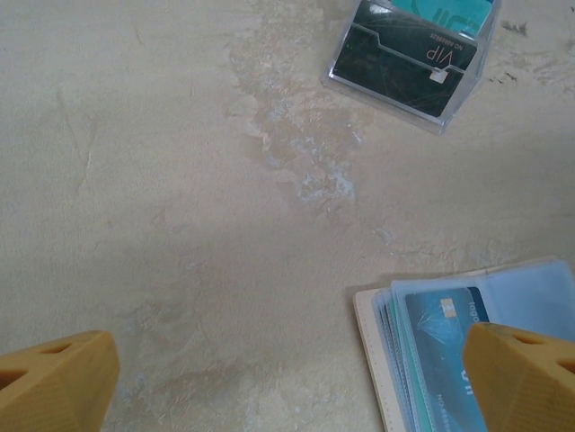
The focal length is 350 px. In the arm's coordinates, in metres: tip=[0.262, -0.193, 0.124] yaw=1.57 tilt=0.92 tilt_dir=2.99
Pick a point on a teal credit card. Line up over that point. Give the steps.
Teal credit card: pixel (465, 17)
Spot straight below the gripper: (247, 361)
Offset right in the image ~ 0.145 m
Offset up in the image ~ 0.238 m
Image right, in the arm's axes = (cos(yaw), sin(yaw)) = (cos(1.57), sin(1.57)) = (0.001, 1.000)
Image up, in the arm's axes = (-sin(yaw), cos(yaw)) = (-1.000, 0.001)
Move = offset right * image right + offset up * image up = 0.145 * (0.001, 1.000) + 0.238 * (-1.000, 0.001) = (-0.238, 0.145) m
Target = tip + move = (0.262, -0.193) + (-0.238, 0.145) = (0.024, -0.048) m
Distance to move = sqrt((-0.238)**2 + 0.145**2) = 0.279 m
Lined up before the move (within 0.02 m)? 0.279 >= 0.02, so no
